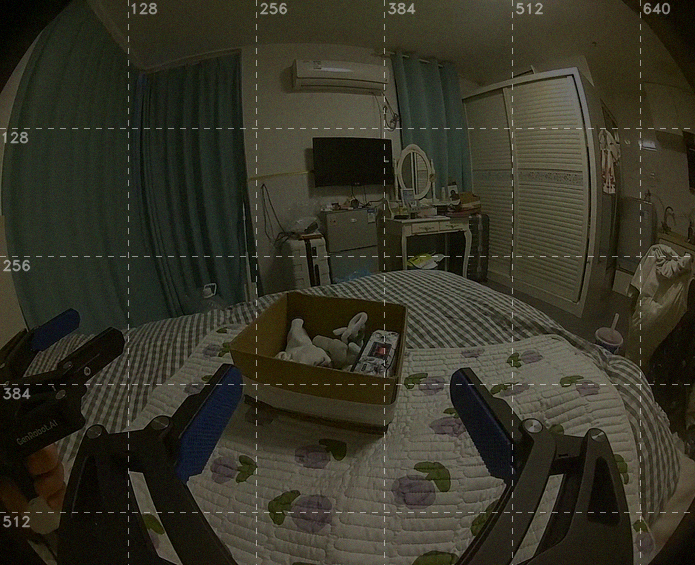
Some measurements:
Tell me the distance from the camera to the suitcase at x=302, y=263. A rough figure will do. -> 186 cm
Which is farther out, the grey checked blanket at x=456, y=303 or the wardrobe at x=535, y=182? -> the wardrobe
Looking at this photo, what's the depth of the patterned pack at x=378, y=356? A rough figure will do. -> 34 cm
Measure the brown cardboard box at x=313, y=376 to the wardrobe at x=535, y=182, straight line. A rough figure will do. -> 247 cm
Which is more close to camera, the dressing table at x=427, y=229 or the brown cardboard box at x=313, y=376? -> the brown cardboard box
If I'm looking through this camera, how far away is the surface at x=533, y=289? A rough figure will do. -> 203 cm
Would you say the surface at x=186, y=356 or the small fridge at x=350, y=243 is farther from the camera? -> the small fridge at x=350, y=243
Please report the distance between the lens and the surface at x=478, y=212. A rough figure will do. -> 225 cm
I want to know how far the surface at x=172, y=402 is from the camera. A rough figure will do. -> 35 cm
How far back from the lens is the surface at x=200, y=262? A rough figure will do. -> 200 cm
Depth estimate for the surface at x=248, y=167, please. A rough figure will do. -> 191 cm
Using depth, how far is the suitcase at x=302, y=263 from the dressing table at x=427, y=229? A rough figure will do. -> 105 cm
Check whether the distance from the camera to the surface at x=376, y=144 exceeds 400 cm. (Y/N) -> N
